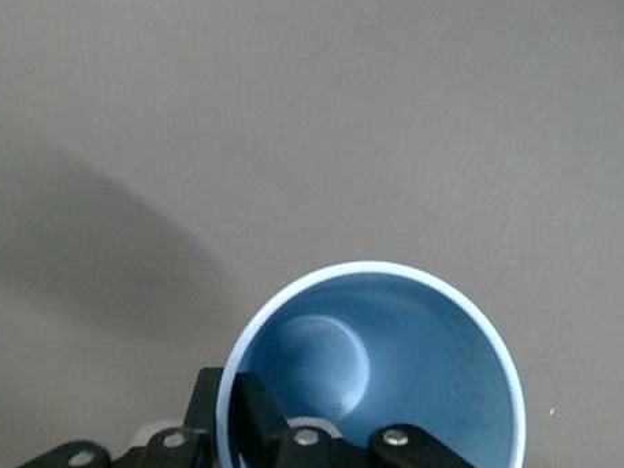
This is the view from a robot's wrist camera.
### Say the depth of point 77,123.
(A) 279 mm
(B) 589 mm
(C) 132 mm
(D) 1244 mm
(A) 279 mm

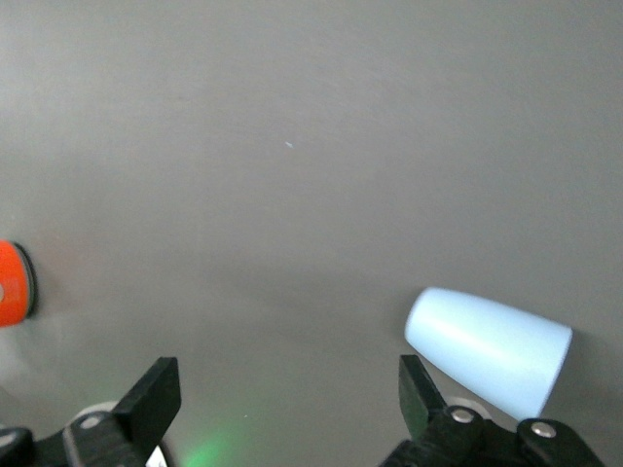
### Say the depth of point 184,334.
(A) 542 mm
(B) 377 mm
(A) 542 mm

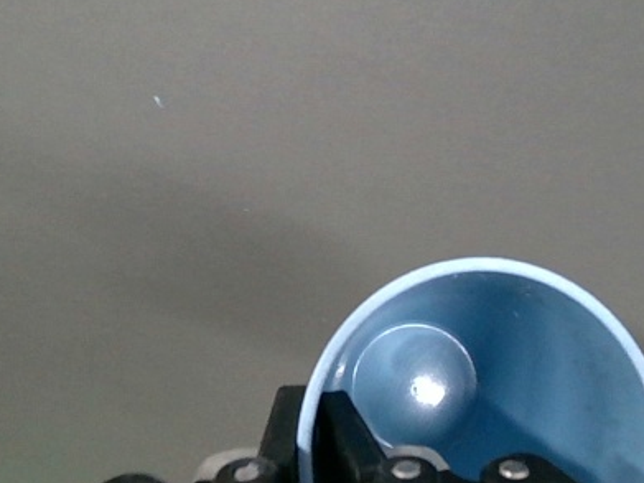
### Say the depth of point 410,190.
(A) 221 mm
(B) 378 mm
(B) 378 mm

